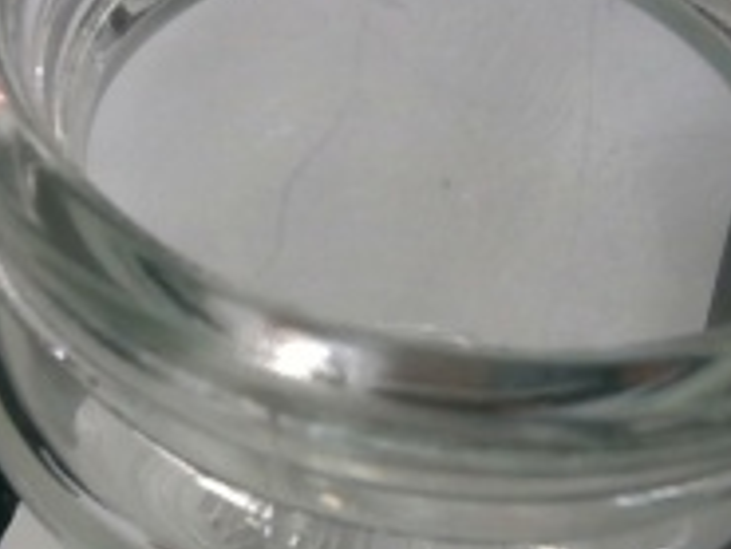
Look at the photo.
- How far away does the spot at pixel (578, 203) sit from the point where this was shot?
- approx. 23.0 centimetres
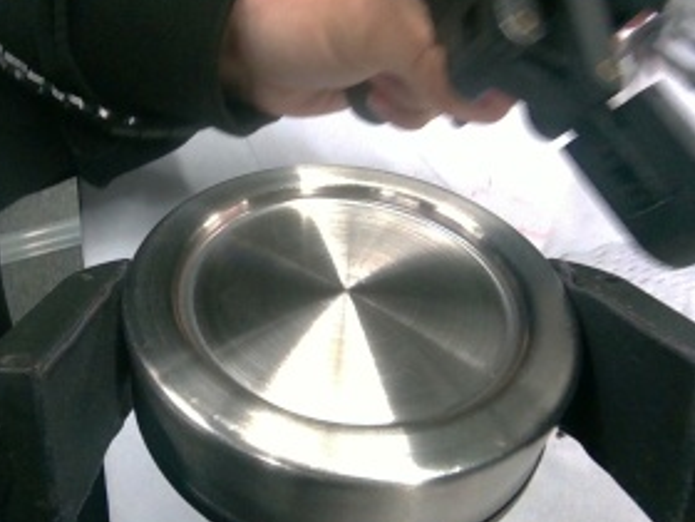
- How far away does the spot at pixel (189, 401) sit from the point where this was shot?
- approx. 6.8 centimetres
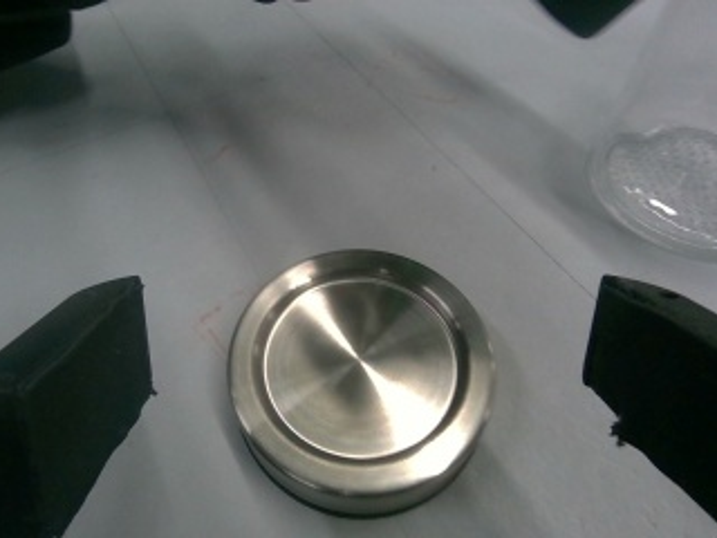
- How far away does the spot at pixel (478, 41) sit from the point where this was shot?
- approx. 25.5 centimetres
